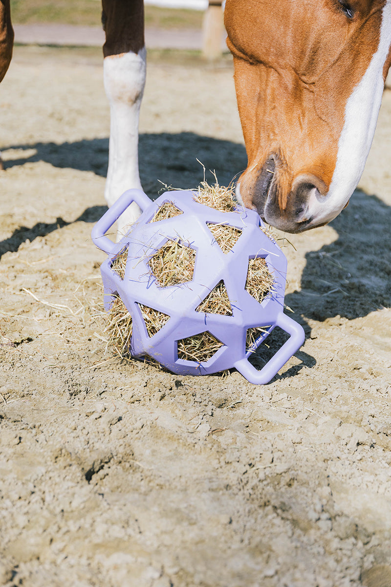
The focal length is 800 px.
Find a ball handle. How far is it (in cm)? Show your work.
Position in the image: (278, 356)
Edge pixels: (249, 382), (299, 325)
Size in pixels = √((299 − 249)² + (382 − 325)²) = 76 px
True size ≈ 12.5 cm
Distance = focal length × true size / size in pixels = 800 × 12.5 / 76 = 131.6 cm
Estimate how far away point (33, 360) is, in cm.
137.6
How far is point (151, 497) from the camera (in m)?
1.099
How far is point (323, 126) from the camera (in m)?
1.328
